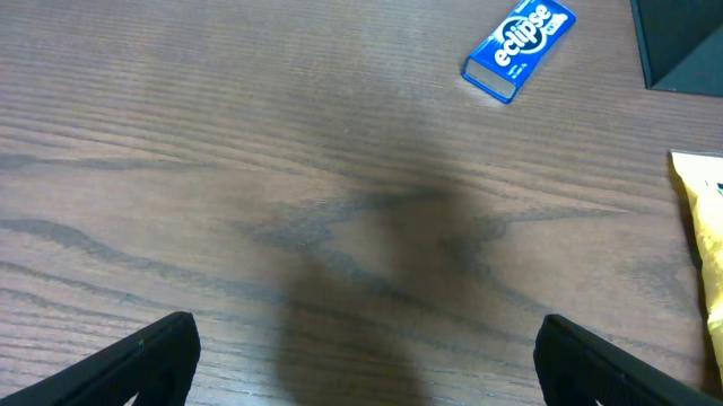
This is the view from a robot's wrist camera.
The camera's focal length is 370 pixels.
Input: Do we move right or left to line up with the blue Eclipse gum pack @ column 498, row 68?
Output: Right.
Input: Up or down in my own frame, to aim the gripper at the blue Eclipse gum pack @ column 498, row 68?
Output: Up.
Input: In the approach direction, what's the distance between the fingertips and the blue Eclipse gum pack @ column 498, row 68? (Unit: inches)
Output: 6.7 in.
